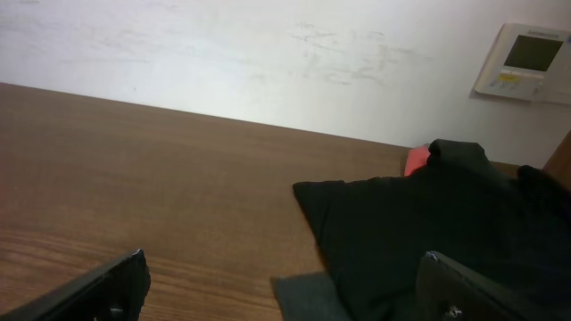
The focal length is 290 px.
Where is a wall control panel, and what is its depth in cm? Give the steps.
Pixel: (526, 61)
Opposite edges: (522, 99), (532, 27)
Span in the image = sqrt((532 - 522)^2 + (99 - 27)^2) = 73 px
Real span: about 13.4 cm
Distance = focal length * real span / span in the image = 290 * 13.4 / 73 = 53.2 cm
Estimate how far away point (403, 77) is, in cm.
57.6
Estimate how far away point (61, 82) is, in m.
0.62
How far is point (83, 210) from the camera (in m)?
0.34
